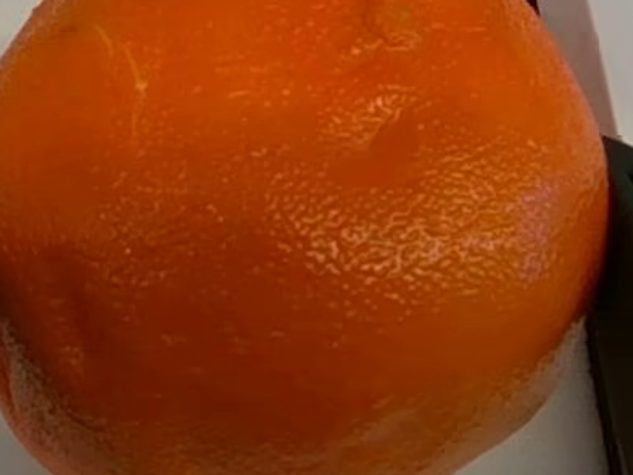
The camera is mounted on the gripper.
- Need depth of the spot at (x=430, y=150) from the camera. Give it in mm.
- Roughly 93 millimetres
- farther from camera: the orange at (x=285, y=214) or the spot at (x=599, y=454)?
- The spot at (x=599, y=454)
